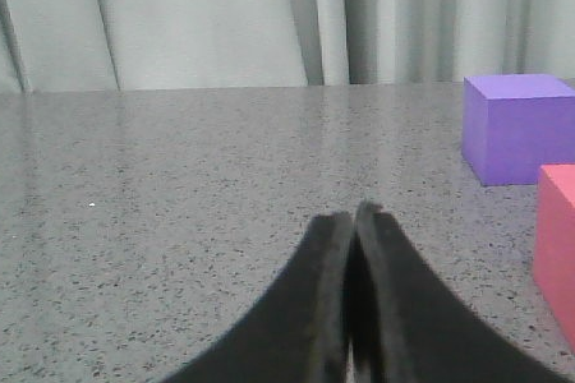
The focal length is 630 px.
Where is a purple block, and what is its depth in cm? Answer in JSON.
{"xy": [521, 118], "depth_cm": 39.7}
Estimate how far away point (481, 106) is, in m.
0.411
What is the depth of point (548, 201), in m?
0.281
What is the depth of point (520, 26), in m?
0.700
